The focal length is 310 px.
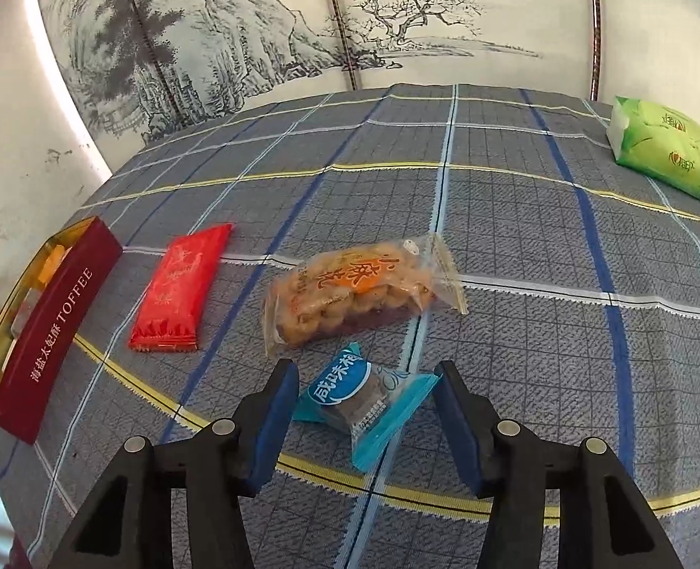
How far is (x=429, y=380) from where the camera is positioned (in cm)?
10.5

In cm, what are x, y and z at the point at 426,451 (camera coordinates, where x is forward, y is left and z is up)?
(10.6, -2.9, -6.5)

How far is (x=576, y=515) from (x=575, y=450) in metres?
0.023

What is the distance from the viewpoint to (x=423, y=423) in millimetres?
114

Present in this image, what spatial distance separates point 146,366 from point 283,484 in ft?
0.391

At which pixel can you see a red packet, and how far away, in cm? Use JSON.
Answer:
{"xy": [179, 291], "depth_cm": 18.2}

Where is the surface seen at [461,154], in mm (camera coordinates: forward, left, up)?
(243, -95, 113)

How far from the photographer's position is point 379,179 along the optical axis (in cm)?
23.6

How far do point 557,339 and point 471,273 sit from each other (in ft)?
0.190

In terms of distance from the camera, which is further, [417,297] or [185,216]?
[185,216]

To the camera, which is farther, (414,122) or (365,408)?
(414,122)

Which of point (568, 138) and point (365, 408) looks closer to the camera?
point (365, 408)

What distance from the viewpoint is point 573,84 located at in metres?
0.387

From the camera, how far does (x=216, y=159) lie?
1.203 ft

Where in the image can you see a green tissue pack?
(667, 148)

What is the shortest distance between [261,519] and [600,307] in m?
0.188

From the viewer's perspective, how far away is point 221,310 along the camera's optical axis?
0.180 m

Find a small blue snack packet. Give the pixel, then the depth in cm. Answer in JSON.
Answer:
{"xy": [363, 401], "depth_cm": 10.0}

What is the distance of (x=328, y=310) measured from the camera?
141mm

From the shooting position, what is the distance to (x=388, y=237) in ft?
0.624
